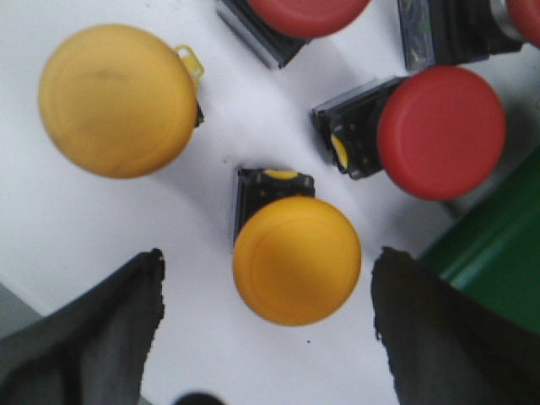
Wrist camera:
Input: depth of the green belt
Round it. Reply in plain English.
Output: It's 0.14 m away.
Input: Width across the yellow button at (x=295, y=261), please. Round it. Reply in plain English.
Output: Best guess: 0.04 m.
Input: how far away is the red button at (x=440, y=130) from the camera in this shot
Round it. Reply in plain English.
Output: The camera is 0.12 m from the red button at (x=440, y=130).
